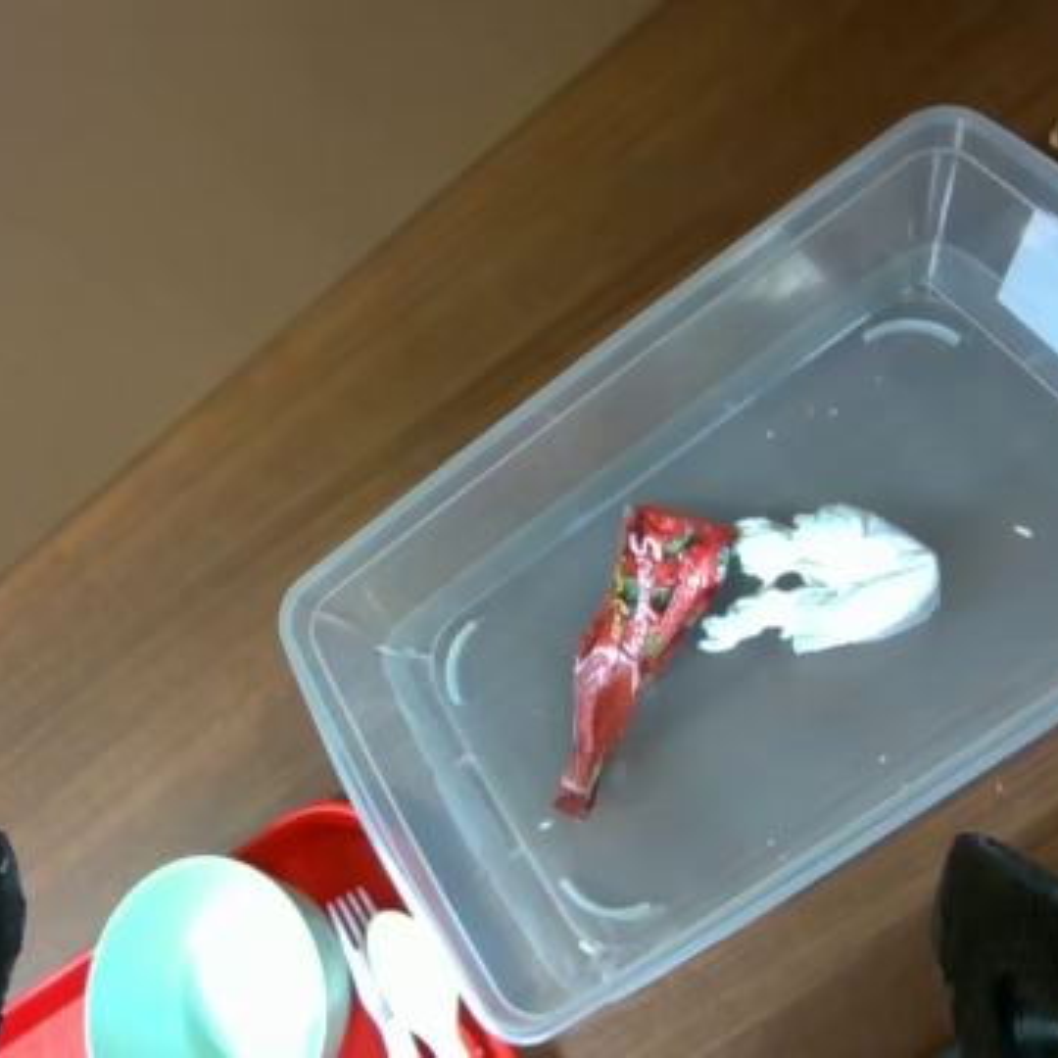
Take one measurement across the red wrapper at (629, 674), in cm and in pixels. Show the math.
True span ≈ 13.2 cm
Edges: (579, 815), (686, 516)
Span in the image = √((686 - 579)² + (815 - 516)²) = 318 px
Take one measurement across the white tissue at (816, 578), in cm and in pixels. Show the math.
True span ≈ 7.1 cm
Edges: (750, 578), (938, 578)
Span in the image = 938 - 750 = 188 px
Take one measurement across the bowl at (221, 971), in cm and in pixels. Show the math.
True span ≈ 11.0 cm
Edges: (95, 956), (342, 956)
Span in the image = 342 - 95 = 247 px
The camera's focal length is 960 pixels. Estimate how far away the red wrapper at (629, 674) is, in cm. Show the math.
Depth = focal length × true span / span in the image = 960 × 13.2 / 318 = 39.8 cm
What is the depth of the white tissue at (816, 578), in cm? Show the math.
Depth = focal length × true span / span in the image = 960 × 7.1 / 188 = 36.3 cm
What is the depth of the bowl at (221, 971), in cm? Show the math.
Depth = focal length × true span / span in the image = 960 × 11.0 / 247 = 42.8 cm
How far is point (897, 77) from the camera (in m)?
0.453
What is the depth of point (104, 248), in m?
0.439
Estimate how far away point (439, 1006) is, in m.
0.396
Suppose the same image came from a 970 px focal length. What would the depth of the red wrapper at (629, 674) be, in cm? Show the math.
Depth = focal length × true span / span in the image = 970 × 13.2 / 318 = 40.3 cm
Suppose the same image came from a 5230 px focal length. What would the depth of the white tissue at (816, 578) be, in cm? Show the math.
Depth = focal length × true span / span in the image = 5230 × 7.1 / 188 = 197.5 cm
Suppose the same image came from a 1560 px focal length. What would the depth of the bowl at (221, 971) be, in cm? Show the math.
Depth = focal length × true span / span in the image = 1560 × 11.0 / 247 = 69.5 cm
